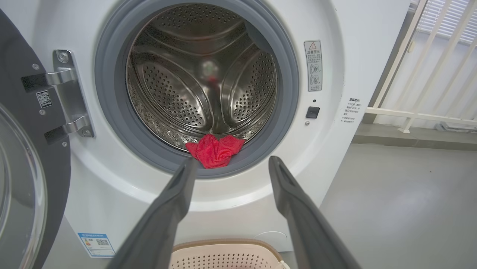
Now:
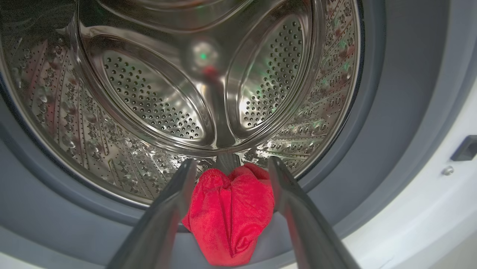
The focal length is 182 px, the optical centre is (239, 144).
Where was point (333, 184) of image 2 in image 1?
[265, 131]
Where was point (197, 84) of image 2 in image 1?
[203, 87]
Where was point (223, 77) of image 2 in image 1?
[220, 84]
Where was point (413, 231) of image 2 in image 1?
[305, 156]
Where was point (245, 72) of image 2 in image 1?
[235, 81]
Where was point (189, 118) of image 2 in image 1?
[195, 110]
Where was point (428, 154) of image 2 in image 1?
[291, 109]
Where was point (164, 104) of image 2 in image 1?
[179, 99]
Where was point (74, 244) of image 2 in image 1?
[145, 146]
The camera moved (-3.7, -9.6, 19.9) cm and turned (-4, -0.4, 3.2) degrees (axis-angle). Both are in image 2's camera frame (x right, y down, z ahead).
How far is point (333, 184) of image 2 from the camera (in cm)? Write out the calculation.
In image 1: (265, 131)
Lens distortion: small
Without the rotation = (265, 131) rotated by (4, 0.4, -3.2) degrees = (265, 117)
Disparity in x = 265 - 333 = -68 px
Pixels from centre = 265 - 239 = 26 px
Depth = (focal length * move right - pixels from centre * move ahead) / disparity = (182 * (-3.7) - 26 * 19.9) / (-68) = (-673.4 - 517.4) / (-68) = -1190.8 / (-68) = 17.5 cm
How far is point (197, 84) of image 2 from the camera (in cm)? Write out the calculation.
In image 1: (203, 87)
Lens distortion: small
Without the rotation = (203, 87) rotated by (4, 0.4, -3.2) degrees = (200, 75)
Disparity in y = 75 - 84 = -9 px, too small to triangulate
Depth ~ 42.5 cm
